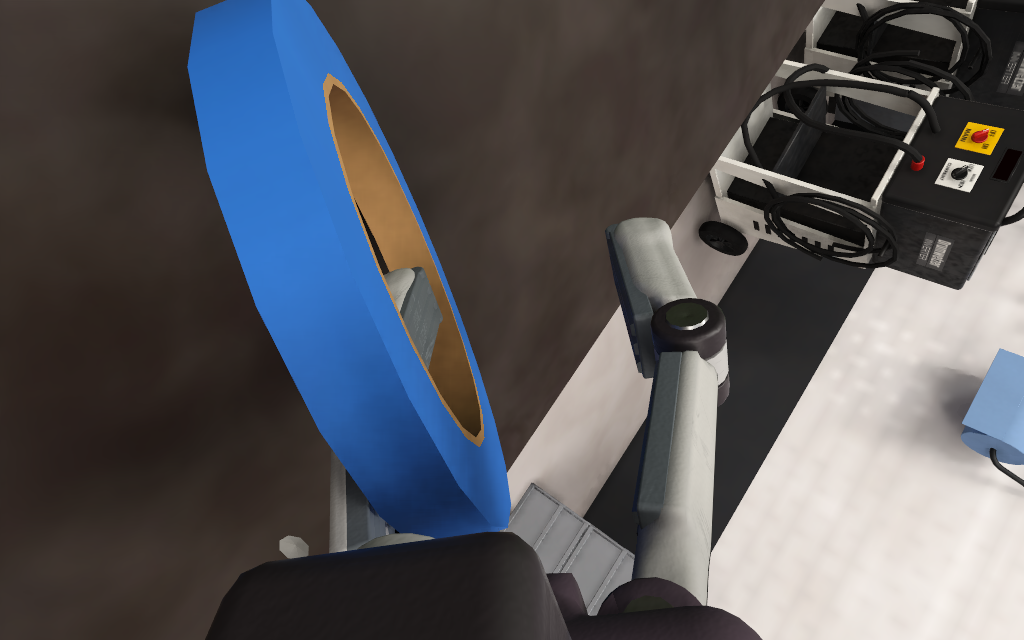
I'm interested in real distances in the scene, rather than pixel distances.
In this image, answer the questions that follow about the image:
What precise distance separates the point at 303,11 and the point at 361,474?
84 mm

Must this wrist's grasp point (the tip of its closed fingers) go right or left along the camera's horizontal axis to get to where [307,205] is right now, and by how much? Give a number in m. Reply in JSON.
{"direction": "left", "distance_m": 0.026}

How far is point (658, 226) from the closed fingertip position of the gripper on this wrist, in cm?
3.4

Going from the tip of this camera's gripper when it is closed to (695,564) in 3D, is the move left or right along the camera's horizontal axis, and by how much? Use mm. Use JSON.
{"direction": "right", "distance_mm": 20}

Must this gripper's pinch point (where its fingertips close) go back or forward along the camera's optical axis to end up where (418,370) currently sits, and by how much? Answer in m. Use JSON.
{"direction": "back", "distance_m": 0.041}

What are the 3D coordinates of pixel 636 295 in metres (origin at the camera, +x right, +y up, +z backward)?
(0.023, 0.004, -0.110)

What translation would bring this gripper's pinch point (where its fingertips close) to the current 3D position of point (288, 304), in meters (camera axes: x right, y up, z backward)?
(-0.028, -0.001, 0.057)

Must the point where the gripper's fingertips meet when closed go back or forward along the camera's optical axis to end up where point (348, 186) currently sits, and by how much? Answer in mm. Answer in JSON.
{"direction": "back", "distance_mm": 40}

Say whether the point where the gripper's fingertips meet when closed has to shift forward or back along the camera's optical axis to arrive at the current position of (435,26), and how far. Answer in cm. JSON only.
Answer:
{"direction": "forward", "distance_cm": 4.1}

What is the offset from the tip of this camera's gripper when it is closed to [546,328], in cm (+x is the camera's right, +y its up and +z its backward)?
(1.5, -0.7, -16.0)

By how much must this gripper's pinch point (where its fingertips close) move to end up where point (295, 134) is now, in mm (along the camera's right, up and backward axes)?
(-28, 20, 57)

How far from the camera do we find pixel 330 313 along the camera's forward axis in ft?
0.238

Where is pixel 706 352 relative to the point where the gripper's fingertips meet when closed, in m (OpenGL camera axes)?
(0.030, -0.008, 0.033)

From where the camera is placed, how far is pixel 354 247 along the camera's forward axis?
0.257 ft

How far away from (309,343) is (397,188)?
9.1cm

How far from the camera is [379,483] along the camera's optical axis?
8.2 cm

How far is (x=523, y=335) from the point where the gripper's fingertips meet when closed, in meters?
0.147

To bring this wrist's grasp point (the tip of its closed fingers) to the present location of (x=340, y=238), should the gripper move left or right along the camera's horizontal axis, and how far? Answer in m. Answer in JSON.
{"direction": "left", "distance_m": 0.022}

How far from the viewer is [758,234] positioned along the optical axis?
2.496 m

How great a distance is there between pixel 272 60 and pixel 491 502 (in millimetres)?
77
